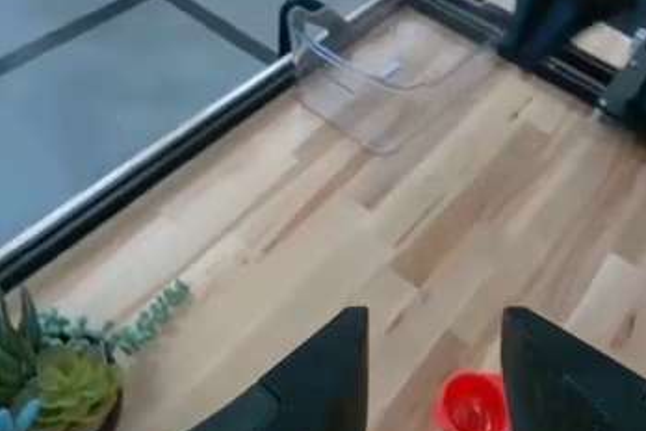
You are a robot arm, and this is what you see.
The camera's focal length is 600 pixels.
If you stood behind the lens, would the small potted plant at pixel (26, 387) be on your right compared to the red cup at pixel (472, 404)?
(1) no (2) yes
1

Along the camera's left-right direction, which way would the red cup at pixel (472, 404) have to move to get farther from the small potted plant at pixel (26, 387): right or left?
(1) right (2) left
1

